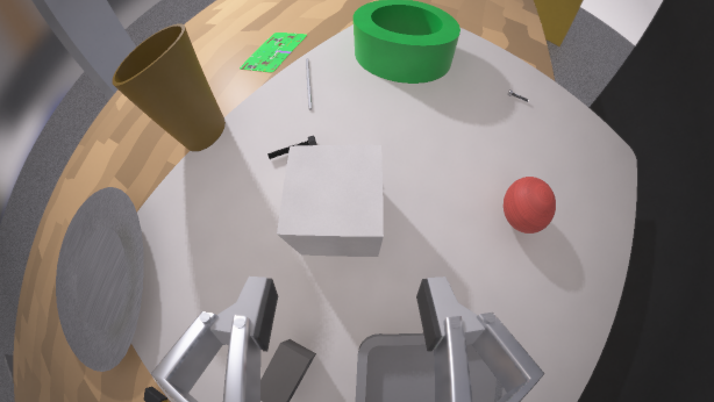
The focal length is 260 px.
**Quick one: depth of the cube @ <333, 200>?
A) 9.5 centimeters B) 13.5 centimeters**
B)

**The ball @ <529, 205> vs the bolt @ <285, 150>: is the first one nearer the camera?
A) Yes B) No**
A)

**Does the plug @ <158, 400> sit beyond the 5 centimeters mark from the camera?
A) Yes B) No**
A)

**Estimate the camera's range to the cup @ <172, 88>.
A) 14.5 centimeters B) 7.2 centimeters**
A)

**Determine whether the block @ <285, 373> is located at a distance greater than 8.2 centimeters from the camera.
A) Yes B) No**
A)

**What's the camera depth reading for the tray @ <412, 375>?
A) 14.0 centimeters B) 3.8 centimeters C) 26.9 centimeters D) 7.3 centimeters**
A)

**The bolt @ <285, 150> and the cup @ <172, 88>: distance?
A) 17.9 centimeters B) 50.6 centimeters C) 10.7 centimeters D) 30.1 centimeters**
C)

